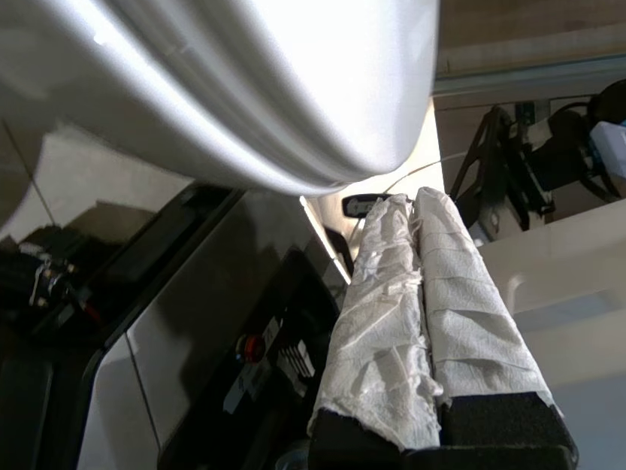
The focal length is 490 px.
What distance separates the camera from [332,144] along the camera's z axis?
17.8 cm

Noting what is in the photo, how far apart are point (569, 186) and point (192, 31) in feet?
1.867

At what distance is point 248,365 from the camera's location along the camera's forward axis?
1.591 ft

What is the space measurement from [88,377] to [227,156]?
22.4 centimetres

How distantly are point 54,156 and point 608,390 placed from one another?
592 mm

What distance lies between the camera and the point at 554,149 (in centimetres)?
54.6

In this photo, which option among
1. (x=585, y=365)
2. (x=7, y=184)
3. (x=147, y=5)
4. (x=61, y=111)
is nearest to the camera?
(x=147, y=5)

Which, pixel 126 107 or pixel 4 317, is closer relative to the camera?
pixel 126 107

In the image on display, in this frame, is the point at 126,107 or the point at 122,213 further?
the point at 122,213

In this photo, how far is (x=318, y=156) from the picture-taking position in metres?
0.186

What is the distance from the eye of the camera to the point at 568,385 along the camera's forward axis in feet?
0.819

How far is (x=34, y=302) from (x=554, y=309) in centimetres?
38.4

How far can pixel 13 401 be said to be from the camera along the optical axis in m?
0.343

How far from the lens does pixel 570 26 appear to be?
1366mm

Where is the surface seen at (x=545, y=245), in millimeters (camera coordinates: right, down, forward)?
(173, 8, 346)

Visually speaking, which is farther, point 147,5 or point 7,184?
point 7,184

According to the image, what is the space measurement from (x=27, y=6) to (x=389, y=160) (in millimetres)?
145

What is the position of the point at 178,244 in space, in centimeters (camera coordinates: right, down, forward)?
(-11.0, 0.8, 41.9)

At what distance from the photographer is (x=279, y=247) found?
0.527 m

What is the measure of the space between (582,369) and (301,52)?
0.221m

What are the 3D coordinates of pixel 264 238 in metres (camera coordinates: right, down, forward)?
(-0.047, 0.004, 0.499)

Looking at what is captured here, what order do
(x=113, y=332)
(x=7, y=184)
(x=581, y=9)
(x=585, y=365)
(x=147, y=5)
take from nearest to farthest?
(x=147, y=5)
(x=585, y=365)
(x=113, y=332)
(x=7, y=184)
(x=581, y=9)

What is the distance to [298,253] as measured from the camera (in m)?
0.566
